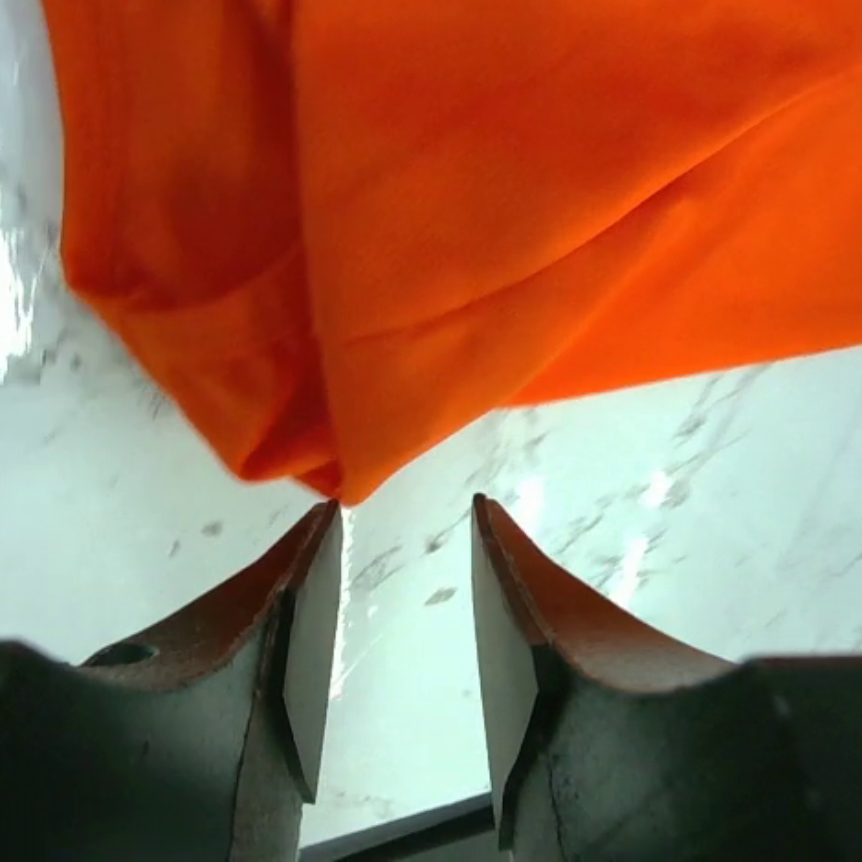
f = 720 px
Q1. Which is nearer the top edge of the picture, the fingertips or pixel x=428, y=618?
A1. the fingertips

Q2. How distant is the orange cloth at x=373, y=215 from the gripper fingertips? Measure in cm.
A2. 6.0

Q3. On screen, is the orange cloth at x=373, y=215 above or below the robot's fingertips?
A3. above

